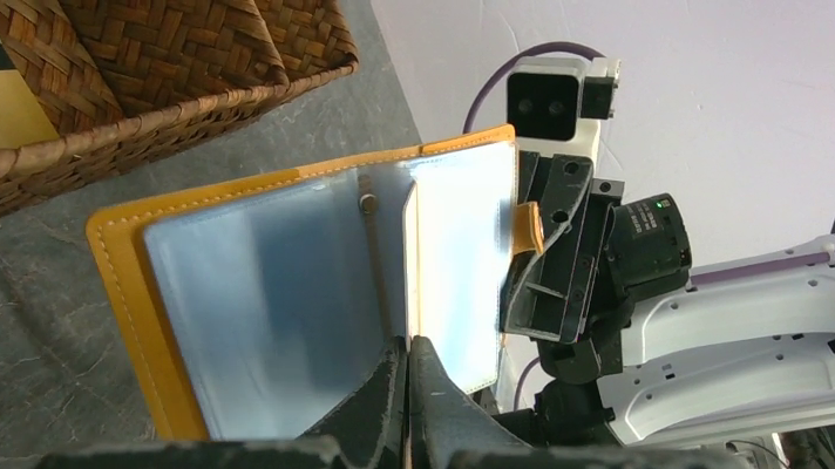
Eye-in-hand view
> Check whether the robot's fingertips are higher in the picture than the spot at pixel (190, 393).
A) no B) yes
B
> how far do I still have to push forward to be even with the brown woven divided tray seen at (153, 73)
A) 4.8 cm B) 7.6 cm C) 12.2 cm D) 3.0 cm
C
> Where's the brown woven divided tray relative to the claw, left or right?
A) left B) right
A
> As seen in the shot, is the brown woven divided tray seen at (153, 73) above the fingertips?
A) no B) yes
B
